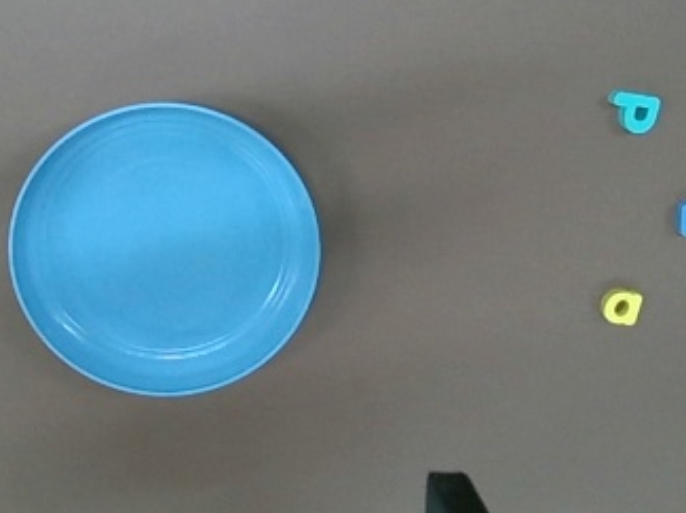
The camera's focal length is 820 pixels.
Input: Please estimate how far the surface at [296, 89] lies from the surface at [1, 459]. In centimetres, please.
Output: 33.3 centimetres or so.
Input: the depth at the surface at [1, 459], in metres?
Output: About 0.569 metres.
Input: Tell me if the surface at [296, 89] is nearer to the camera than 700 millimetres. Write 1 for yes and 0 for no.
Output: 1
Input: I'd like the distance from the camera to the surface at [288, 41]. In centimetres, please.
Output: 50.4 centimetres from the camera.
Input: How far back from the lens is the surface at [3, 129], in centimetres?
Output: That's 49.2 centimetres.
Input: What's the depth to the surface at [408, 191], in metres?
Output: 0.551 metres from the camera.
